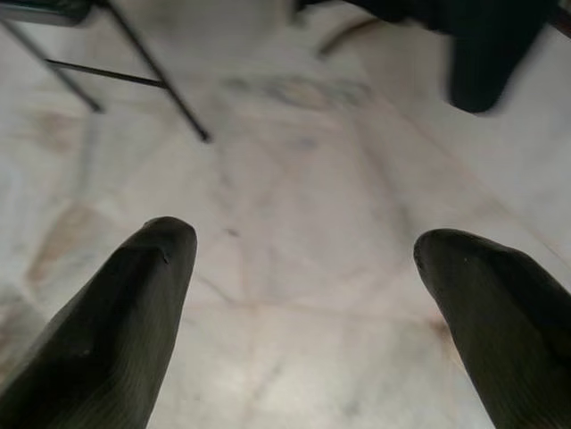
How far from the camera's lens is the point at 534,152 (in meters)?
0.745

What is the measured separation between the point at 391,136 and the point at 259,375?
575 mm

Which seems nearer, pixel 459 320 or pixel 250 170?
pixel 459 320

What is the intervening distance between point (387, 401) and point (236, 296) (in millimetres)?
360

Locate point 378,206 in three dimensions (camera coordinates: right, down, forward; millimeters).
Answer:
(195, -13, 773)

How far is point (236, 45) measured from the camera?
0.915 metres

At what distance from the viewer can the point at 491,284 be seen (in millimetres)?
69

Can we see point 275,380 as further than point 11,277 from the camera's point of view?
No

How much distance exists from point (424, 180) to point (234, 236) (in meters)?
0.433

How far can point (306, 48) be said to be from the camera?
33.59 inches

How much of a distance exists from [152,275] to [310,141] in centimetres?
77.3

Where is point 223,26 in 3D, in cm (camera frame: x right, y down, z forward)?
(-16.8, -48.7, 94.1)

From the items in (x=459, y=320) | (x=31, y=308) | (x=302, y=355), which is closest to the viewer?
(x=459, y=320)

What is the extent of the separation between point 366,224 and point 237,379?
417 mm

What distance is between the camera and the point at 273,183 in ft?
2.688

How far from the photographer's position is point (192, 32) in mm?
976

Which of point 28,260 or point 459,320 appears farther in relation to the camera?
point 28,260

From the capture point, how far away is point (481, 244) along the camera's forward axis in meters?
0.078

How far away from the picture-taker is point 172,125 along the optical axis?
929mm

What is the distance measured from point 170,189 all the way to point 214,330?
35.5cm

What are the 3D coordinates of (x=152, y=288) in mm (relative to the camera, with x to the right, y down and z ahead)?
(-25, 14, 67)

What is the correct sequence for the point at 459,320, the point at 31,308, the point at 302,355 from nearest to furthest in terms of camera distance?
1. the point at 459,320
2. the point at 302,355
3. the point at 31,308

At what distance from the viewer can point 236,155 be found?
2.810 feet
